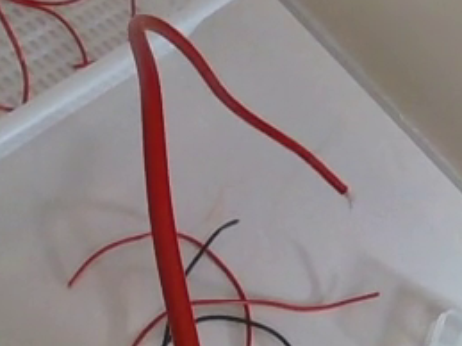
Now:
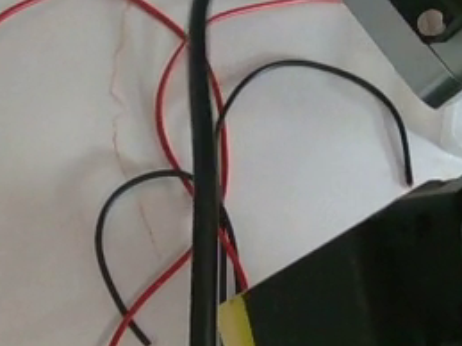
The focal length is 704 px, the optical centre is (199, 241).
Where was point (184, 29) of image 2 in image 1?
[235, 269]
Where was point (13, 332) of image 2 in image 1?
out of view
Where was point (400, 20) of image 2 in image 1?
moved
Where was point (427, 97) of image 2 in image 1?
moved
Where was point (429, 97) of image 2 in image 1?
moved
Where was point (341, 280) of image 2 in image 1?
moved
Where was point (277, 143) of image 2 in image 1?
out of view
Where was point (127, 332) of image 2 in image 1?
out of view
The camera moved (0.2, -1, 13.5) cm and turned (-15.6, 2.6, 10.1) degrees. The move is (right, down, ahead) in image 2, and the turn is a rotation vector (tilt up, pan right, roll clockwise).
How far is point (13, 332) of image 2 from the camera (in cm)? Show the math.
Same point in image 1: out of view, so can't triangulate
Depth by eye: about 31.0 cm
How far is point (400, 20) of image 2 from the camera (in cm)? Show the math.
Same point in image 1: it moved, so can't triangulate
Depth by eye: about 15.1 cm
